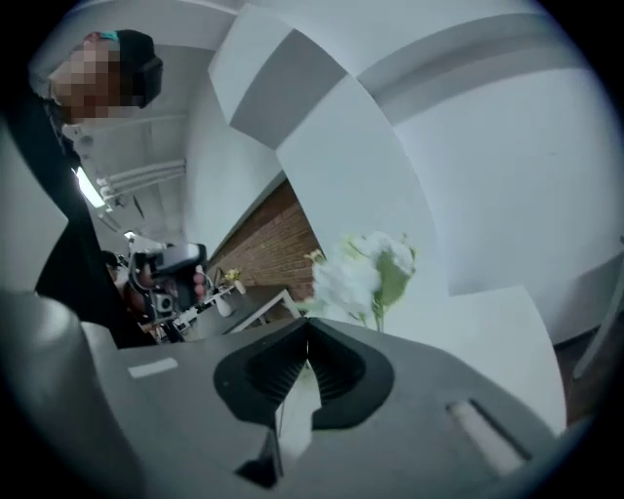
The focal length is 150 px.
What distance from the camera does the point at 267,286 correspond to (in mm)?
1481

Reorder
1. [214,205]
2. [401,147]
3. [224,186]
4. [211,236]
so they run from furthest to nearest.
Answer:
[211,236] > [214,205] > [224,186] > [401,147]

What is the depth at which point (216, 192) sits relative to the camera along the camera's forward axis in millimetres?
1151

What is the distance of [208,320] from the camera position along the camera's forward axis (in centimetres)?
117.7

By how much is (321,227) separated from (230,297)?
161.0 centimetres

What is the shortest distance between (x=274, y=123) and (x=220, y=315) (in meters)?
1.510

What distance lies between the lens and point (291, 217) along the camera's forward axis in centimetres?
90.8

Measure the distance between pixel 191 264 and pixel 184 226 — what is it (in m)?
4.317

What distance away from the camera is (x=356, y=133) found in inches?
13.51

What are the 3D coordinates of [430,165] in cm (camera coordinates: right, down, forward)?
(41.5, -28.1, 38.5)

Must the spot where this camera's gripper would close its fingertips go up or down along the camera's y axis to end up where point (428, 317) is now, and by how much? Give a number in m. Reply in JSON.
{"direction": "down", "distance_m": 0.196}

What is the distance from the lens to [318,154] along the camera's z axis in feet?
1.452

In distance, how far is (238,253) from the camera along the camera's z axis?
168.6cm

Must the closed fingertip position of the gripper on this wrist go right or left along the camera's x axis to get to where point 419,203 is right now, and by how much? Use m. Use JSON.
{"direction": "right", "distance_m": 0.290}

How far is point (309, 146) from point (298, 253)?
2.250 feet

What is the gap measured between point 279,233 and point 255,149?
1.853ft

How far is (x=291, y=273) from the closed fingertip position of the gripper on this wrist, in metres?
1.063

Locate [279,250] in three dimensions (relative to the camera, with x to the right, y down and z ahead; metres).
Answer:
(-0.244, 0.037, 1.124)

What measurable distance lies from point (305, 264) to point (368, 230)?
24.45 inches

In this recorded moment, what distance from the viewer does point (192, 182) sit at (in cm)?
155.3

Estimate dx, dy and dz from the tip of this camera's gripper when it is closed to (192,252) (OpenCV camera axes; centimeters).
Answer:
(-15.5, -4.4, 6.3)

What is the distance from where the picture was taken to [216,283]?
8.313 feet

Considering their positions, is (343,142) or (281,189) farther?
(281,189)

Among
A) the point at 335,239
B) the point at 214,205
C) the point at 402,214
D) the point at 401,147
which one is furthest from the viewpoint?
the point at 214,205

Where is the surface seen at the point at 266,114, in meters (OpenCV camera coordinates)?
(-0.153, -0.459, 0.397)

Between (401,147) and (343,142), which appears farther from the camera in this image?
(343,142)

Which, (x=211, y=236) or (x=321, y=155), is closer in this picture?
(x=321, y=155)
